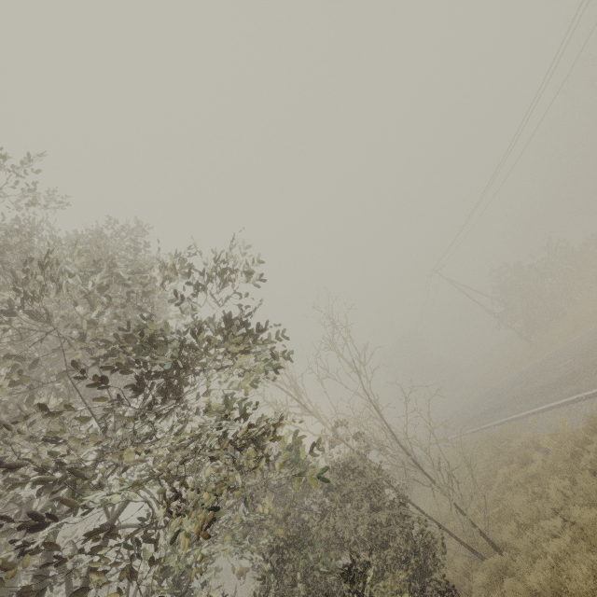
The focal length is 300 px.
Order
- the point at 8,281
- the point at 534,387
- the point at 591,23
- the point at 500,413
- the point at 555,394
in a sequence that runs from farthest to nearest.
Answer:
the point at 591,23 → the point at 500,413 → the point at 534,387 → the point at 555,394 → the point at 8,281

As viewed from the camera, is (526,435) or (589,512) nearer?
(589,512)

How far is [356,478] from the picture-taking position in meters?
9.76

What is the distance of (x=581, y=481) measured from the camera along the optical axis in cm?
741

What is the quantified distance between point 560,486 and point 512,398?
13491 millimetres

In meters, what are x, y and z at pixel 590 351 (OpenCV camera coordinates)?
(14.39, 2.59, 14.69)

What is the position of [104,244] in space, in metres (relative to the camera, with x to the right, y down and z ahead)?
(-4.93, -1.37, 7.60)

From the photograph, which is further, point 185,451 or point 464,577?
point 464,577

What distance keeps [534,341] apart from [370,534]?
31218 millimetres

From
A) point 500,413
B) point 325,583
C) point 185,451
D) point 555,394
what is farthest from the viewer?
point 500,413

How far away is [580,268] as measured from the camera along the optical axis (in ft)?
83.2

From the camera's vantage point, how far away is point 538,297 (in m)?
27.8

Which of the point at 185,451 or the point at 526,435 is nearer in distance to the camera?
the point at 185,451

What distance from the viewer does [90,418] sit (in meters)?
3.21

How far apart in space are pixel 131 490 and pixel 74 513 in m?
1.45

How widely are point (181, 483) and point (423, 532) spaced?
893 cm

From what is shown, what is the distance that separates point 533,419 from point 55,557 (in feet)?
60.1

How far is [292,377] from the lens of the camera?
11492 mm
